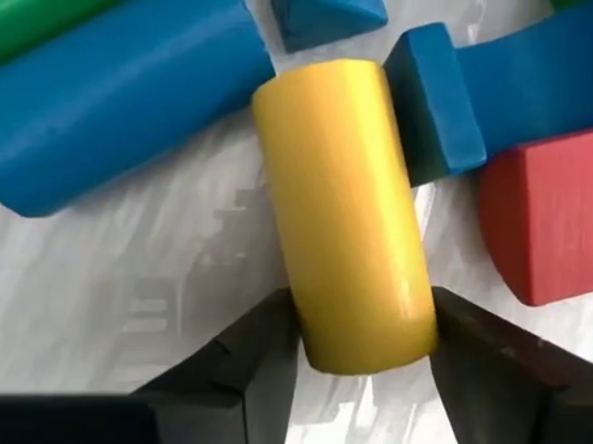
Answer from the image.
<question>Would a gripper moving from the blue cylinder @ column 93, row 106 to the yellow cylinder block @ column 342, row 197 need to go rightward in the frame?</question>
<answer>yes</answer>
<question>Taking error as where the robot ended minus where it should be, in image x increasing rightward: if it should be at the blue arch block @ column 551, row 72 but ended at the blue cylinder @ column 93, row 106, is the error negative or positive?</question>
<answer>negative</answer>
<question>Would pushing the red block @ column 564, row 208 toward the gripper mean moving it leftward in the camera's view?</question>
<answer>yes</answer>
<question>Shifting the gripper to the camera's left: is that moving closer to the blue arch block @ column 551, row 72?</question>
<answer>no</answer>
